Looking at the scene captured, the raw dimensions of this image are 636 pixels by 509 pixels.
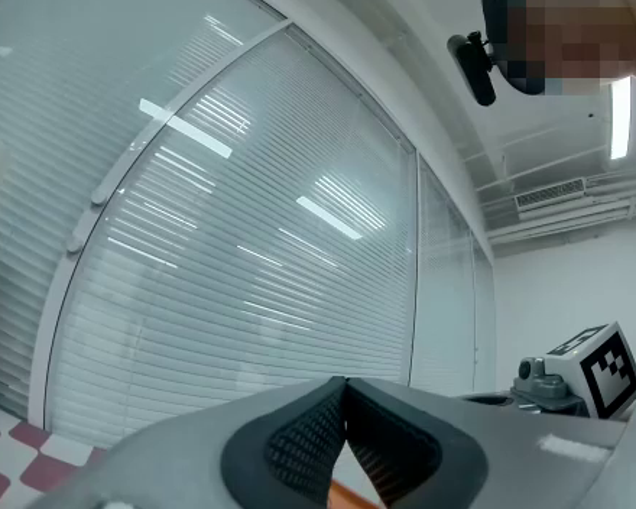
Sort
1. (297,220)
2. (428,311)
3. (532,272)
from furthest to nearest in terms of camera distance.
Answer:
(532,272) → (428,311) → (297,220)

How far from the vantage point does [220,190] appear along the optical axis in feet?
1.66

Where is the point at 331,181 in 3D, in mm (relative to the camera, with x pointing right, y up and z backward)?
(46, 259, -756)

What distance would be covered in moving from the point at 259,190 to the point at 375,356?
0.66 m

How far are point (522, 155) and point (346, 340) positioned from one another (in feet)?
10.53

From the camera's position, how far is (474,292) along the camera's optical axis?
162.5 cm

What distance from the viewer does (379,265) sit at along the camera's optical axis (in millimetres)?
822

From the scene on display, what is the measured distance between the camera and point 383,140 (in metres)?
1.09

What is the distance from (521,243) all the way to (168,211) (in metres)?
3.73

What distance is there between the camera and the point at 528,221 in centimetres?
204.8

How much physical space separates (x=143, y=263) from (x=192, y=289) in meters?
0.11

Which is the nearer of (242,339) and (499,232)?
(242,339)

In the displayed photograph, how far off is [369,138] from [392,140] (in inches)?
10.31

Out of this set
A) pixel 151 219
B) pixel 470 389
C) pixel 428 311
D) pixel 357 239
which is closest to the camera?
pixel 151 219

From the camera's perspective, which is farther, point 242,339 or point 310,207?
point 310,207

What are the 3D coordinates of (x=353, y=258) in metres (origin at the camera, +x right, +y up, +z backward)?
(0.121, -0.012, -0.738)

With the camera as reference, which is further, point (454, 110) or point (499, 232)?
point (499, 232)

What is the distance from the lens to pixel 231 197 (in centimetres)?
52.1

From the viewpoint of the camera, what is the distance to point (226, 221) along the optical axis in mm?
500

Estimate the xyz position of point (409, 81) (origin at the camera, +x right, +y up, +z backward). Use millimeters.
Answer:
(849, 1721, -1738)

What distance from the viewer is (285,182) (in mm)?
631

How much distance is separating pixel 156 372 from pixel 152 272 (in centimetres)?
19.4

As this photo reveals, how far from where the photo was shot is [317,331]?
1.922 ft
